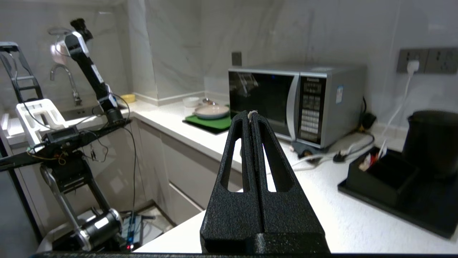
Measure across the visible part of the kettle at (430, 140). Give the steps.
Actual span ≈ 18.1 cm
Edges: (430, 110), (430, 175)
Span in pixels = 175 − 110 = 65 px
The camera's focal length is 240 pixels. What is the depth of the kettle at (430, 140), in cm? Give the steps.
Depth = focal length × actual span / span in pixels = 240 × 18.1 / 65 = 66.8 cm
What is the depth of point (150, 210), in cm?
178.3
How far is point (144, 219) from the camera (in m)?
1.410
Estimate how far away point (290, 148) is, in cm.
89.2
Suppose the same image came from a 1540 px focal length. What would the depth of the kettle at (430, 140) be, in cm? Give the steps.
Depth = focal length × actual span / span in pixels = 1540 × 18.1 / 65 = 428.8 cm
